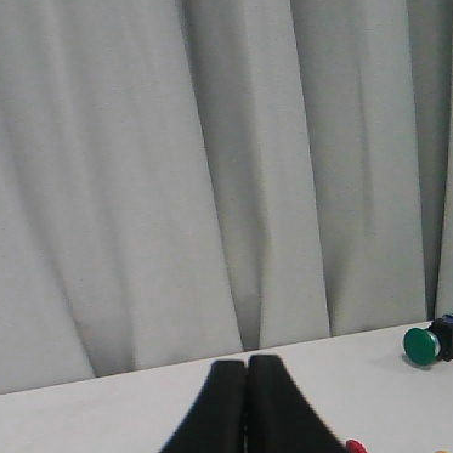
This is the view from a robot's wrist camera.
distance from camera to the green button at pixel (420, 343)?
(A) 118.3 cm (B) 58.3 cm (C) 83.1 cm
B

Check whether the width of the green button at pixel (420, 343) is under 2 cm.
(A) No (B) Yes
A

